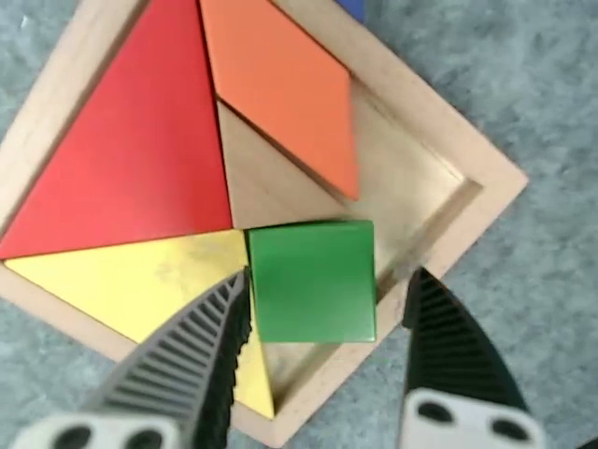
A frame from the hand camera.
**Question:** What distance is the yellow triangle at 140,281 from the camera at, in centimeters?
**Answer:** About 12.4 cm.

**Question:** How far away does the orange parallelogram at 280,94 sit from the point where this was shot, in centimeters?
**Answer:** About 10.1 cm.

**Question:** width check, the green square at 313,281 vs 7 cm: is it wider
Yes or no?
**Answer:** No

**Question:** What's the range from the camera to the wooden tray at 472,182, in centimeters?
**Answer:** Close to 11.9 cm.

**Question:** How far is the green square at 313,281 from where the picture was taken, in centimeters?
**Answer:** Depth: 11.5 cm.

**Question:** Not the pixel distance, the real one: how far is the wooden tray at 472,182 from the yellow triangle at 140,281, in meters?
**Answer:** My estimate is 0.099 m.

